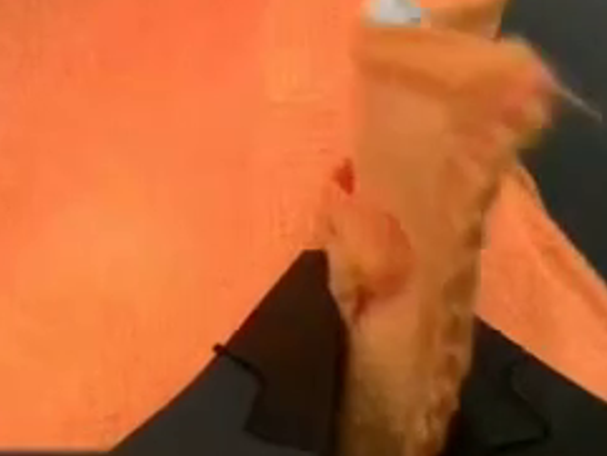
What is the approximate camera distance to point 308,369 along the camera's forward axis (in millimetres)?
72

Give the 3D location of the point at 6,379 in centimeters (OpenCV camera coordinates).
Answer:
(-4.2, 2.1, 11.6)

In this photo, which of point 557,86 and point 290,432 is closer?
point 290,432

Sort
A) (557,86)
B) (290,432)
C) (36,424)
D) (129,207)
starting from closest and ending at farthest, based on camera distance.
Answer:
(290,432) < (36,424) < (129,207) < (557,86)

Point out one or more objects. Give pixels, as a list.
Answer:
- orange towel [411, 190]

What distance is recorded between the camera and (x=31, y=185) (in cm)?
13.3

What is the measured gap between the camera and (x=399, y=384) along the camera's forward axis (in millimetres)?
77

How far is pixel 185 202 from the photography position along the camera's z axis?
0.429 ft

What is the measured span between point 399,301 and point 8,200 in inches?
3.13

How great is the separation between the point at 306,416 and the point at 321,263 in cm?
3.8

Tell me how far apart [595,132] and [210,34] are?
79 millimetres

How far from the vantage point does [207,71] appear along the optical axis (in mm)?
143

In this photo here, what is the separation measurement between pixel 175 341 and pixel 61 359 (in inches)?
0.65

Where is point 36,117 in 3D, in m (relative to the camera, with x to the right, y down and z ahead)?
(-0.047, -0.019, 0.139)

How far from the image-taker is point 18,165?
135mm

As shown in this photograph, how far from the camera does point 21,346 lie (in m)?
0.119

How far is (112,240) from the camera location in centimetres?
12.9

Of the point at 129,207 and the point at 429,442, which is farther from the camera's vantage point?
the point at 129,207
